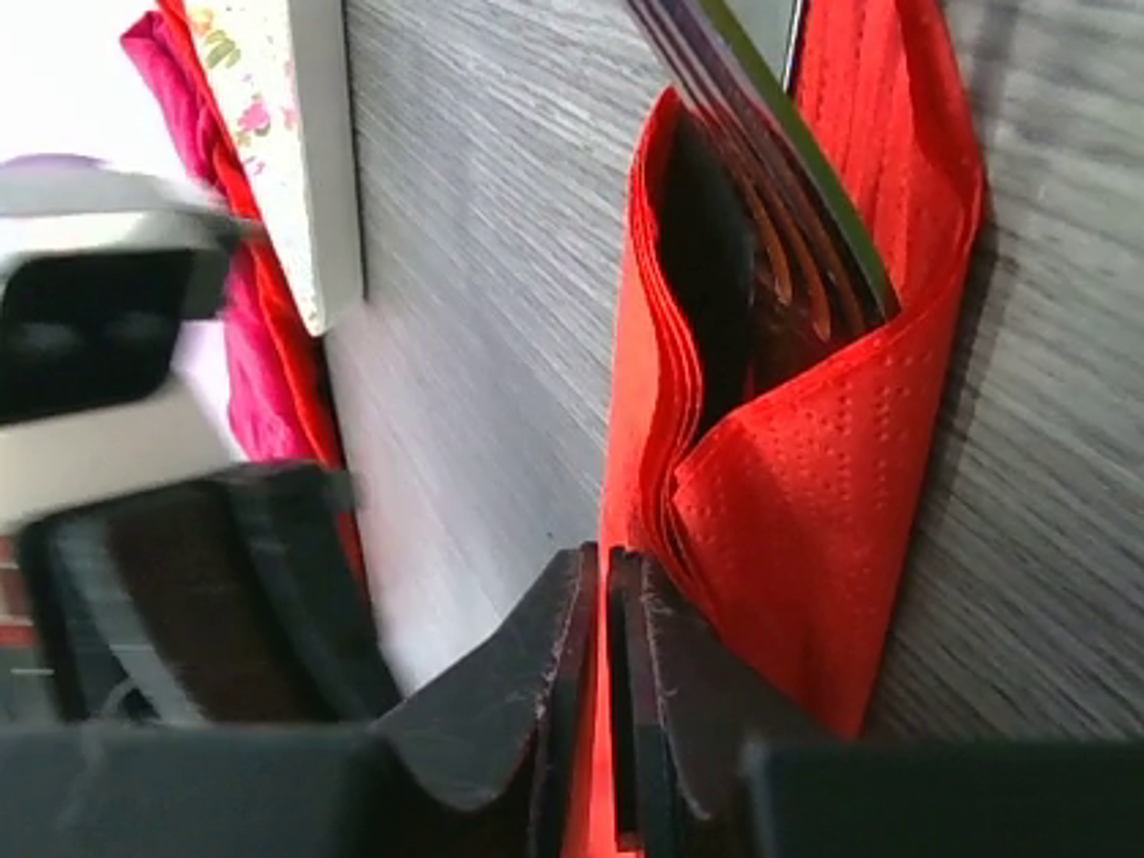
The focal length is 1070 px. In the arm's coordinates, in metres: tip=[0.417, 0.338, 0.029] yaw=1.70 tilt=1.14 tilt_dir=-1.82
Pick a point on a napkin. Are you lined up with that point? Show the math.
Napkin: pixel (814, 476)
Where the gripper would land, going straight down: (703, 547)
Gap right in the picture: about 0.037 m
Gap up in the picture: about 0.037 m
Picture right, in the arm's axes = (cos(yaw), sin(yaw)) = (cos(1.70), sin(1.70)) = (-0.129, 0.992)
Picture up, in the arm's axes = (-sin(yaw), cos(yaw)) = (-0.992, -0.129)
Move = gap right * picture right + gap up * picture up = 0.037 * (-0.129, 0.992) + 0.037 * (-0.992, -0.129) = (-0.041, 0.032) m
Target = tip + move = (0.417, 0.338) + (-0.041, 0.032) = (0.376, 0.370) m
Length of the move = sqrt((-0.041)^2 + 0.032^2) = 0.052 m
Lined up (within 0.02 m)? 0.052 >= 0.02, so no
